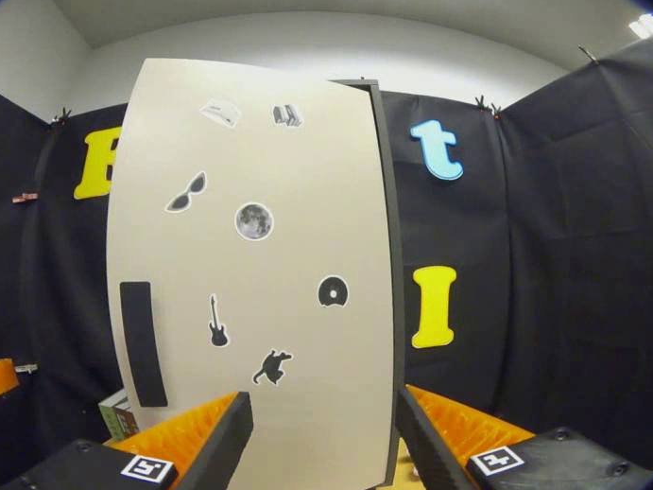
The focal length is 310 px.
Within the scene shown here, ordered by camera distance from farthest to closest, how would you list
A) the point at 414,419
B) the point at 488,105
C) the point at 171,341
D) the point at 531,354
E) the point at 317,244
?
the point at 488,105
the point at 531,354
the point at 317,244
the point at 171,341
the point at 414,419

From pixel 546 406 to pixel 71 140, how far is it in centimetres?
183.7

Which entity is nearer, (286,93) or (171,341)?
(171,341)

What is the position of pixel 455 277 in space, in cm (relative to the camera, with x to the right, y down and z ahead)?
(44.4, 12.3, 96.4)

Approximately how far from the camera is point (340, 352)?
0.352 m

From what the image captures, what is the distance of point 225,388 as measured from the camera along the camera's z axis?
0.941 feet

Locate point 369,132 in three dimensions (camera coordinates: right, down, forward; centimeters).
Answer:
(6.5, -18.6, 41.3)

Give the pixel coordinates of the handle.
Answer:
(142,341)

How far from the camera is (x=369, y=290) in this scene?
37.8 centimetres

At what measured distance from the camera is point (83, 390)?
1.686 feet

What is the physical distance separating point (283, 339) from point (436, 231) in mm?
788

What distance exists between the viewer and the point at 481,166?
1024 millimetres

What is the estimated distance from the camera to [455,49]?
3.696 feet

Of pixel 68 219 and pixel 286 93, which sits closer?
pixel 286 93

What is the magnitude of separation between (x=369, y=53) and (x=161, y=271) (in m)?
1.270

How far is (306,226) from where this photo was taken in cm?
35.2

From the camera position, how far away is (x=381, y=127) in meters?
0.426

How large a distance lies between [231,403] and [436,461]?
0.100m
